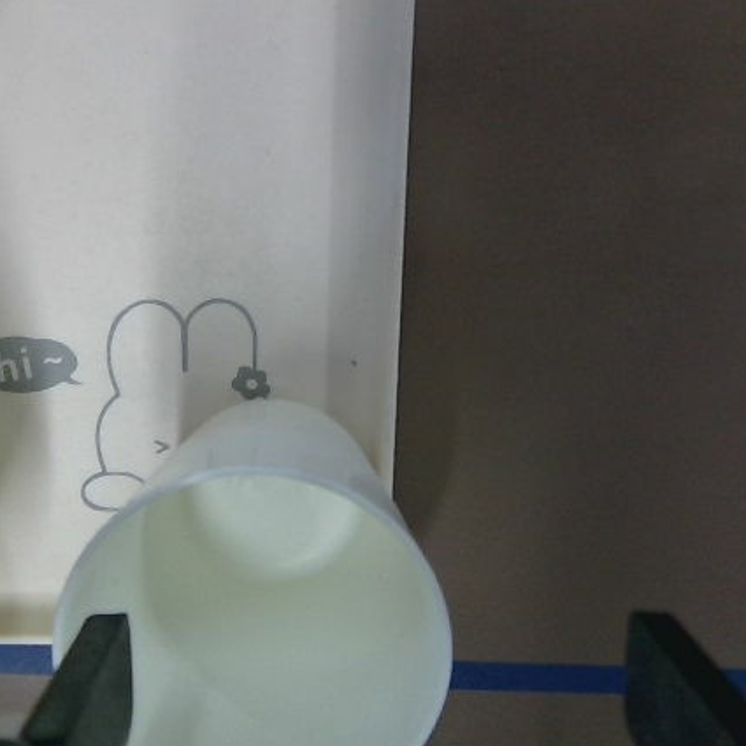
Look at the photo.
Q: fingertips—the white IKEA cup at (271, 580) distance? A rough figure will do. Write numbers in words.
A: nine centimetres
